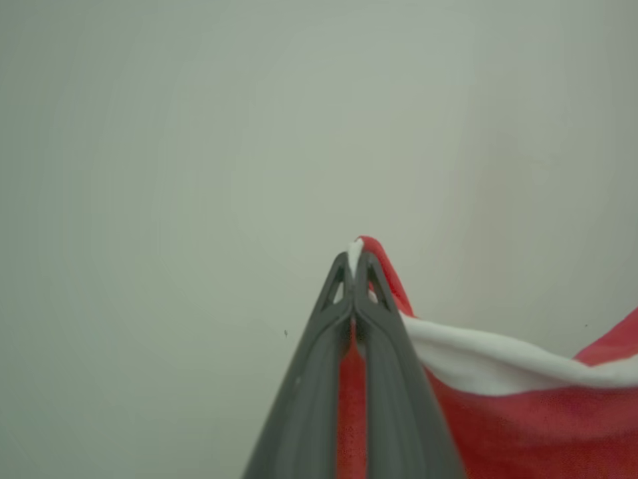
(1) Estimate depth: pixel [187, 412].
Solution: 0.368 m
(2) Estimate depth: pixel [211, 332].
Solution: 0.369 m
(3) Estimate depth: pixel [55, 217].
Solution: 0.328 m
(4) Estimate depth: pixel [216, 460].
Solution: 0.378 m
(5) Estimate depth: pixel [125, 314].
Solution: 0.348 m
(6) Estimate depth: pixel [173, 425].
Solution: 0.365 m
